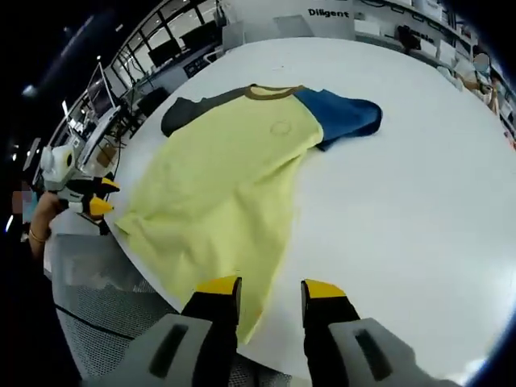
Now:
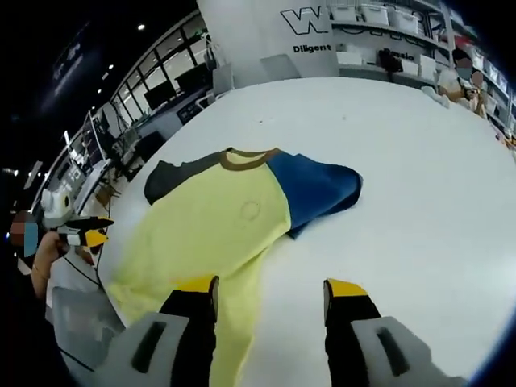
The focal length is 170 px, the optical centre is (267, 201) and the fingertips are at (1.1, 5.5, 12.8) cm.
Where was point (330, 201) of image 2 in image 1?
[357, 124]
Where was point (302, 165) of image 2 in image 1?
[328, 97]
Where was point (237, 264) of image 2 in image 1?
[268, 169]
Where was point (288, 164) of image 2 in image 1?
[314, 96]
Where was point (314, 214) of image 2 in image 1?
[342, 132]
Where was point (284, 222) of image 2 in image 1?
[317, 132]
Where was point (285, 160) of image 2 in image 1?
[311, 93]
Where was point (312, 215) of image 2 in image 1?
[340, 133]
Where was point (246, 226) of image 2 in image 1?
[276, 140]
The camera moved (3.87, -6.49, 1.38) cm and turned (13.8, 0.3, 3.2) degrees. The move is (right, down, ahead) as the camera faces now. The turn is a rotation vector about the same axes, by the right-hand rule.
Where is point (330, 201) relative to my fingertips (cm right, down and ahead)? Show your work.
In image 1: (357, 124)
Lens distortion: too large to triangulate
Estimated depth ≈ 20.4 cm
Right of the camera ≈ 8.0 cm
Down from the camera ≈ 0.0 cm
From the fingertips = (right, down, depth) − fingertips = (8.0, 0.0, 20.4) − (1.1, 5.5, 12.8) = (6.9, -5.5, 7.6) cm
Is that point where the fingertips would close? no
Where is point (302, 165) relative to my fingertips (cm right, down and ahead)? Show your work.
In image 1: (328, 97)
Lens distortion: too large to triangulate
Estimated depth ≈ 26.2 cm
Right of the camera ≈ 5.6 cm
Down from the camera ≈ -5.7 cm
From the fingertips = (right, down, depth) − fingertips = (5.6, -5.7, 26.2) − (1.1, 5.5, 12.8) = (4.5, -11.2, 13.4) cm
Is that point where the fingertips would close? no
